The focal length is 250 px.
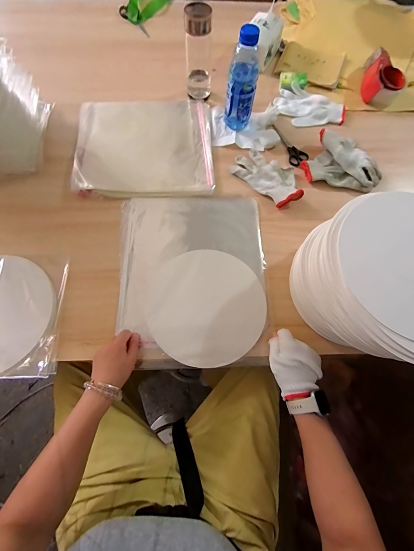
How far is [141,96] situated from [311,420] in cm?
90.0

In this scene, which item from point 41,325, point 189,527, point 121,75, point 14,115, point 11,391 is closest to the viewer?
point 189,527

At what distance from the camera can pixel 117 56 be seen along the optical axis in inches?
30.61

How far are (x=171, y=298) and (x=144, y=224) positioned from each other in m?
0.185

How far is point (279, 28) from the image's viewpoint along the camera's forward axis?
0.733 meters

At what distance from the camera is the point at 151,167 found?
0.625 m

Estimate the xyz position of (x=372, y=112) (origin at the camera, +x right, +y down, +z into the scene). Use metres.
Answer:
(0.475, -0.470, 0.717)

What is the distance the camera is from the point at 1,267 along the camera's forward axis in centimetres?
51.2

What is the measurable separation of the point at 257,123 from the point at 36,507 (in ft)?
2.938

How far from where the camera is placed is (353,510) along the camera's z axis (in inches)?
12.75

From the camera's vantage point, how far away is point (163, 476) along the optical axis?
44.3 centimetres

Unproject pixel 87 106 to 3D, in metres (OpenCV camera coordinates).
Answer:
(-0.325, -0.463, 0.681)

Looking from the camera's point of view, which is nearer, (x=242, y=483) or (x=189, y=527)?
(x=189, y=527)

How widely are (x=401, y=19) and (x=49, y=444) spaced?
4.852ft

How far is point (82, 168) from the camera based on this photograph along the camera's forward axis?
0.597 m

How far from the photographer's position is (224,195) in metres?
0.607

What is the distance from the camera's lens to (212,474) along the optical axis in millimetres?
462

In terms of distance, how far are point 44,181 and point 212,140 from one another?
42.8 cm

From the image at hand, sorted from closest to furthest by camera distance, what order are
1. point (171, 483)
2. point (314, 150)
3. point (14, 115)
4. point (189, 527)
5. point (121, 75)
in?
point (189, 527) → point (171, 483) → point (14, 115) → point (314, 150) → point (121, 75)

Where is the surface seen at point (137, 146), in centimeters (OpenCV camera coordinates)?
(-17.9, -33.4, 64.4)

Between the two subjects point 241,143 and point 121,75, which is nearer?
point 241,143

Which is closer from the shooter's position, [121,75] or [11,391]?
[121,75]

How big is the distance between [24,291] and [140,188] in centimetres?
33.3
